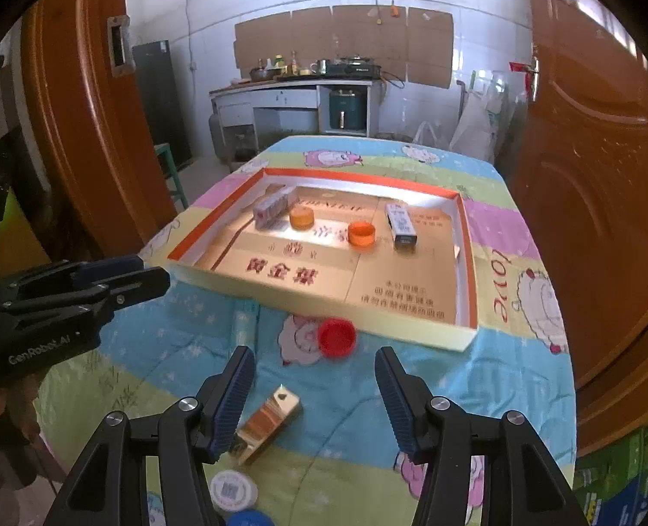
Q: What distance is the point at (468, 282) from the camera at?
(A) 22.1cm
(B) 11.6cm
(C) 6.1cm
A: (A) 22.1cm
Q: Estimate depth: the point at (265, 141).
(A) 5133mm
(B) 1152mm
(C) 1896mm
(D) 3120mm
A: (C) 1896mm
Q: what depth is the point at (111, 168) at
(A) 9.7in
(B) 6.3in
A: (A) 9.7in
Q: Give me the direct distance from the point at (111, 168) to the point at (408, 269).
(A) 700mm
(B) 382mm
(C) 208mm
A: (B) 382mm
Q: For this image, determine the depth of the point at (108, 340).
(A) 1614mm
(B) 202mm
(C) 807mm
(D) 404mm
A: (B) 202mm
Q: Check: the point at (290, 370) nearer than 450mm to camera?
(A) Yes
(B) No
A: (A) Yes
